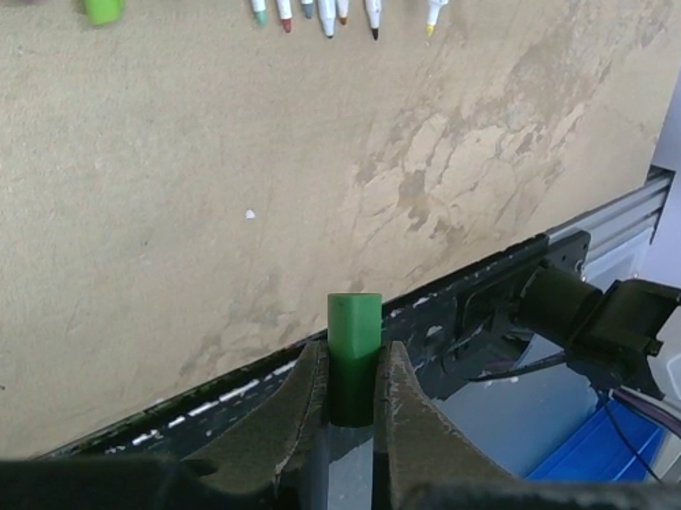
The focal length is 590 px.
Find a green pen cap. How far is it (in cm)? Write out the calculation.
Position in the image: (356, 333)
Endpoints: (354, 293), (354, 427)
Apparent span = 427 − 293 = 134 px
True span ≈ 2.9 cm
Distance from the camera = focal length × true span / apparent span = 590 × 2.9 / 134 = 12.8 cm
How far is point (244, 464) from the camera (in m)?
0.074
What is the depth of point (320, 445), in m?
0.083
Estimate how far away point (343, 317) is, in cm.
13.0
